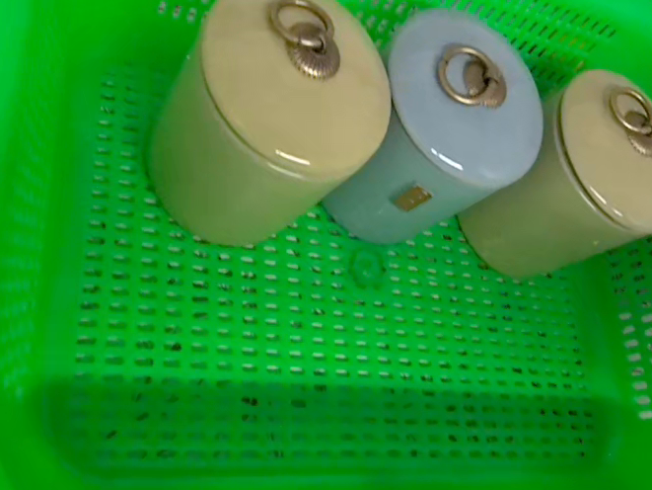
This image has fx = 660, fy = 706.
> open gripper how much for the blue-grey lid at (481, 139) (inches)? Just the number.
3
